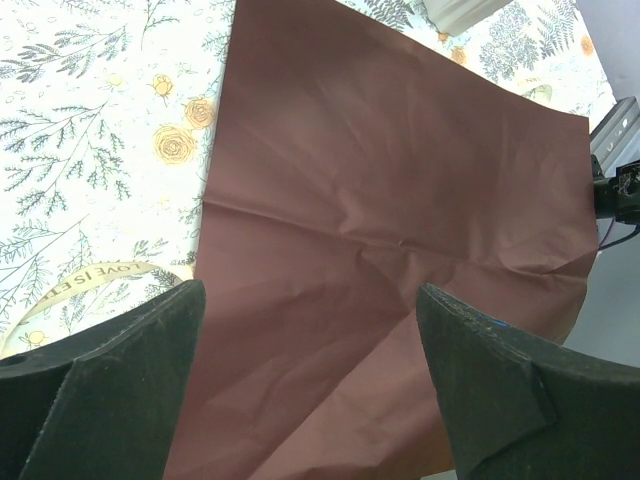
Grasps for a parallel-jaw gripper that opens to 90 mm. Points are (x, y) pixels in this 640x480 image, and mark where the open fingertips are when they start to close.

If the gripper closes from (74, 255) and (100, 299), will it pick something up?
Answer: Yes

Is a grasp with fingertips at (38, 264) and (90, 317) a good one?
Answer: Yes

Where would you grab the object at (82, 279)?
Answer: [[68, 258], [91, 302]]

